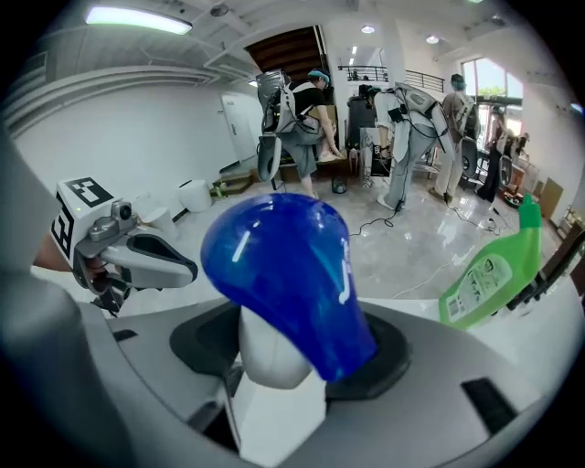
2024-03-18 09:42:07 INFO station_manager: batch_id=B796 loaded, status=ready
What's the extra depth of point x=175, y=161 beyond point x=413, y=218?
0.75 m
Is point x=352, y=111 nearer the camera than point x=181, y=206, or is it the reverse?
point x=352, y=111
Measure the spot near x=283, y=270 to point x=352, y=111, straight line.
2.87 m
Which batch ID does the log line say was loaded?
The log line says batch B796 was loaded.
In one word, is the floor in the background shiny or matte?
Shiny
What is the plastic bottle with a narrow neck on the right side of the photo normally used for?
Holding and pouring liquid
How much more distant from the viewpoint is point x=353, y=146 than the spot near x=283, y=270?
1.99 m
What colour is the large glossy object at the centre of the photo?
Blue
